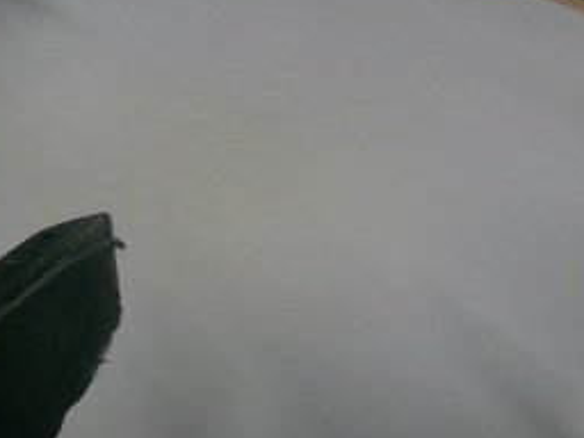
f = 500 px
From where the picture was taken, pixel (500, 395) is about 153 mm away.
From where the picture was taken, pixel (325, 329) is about 166 mm away.
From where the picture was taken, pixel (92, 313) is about 75 mm away.
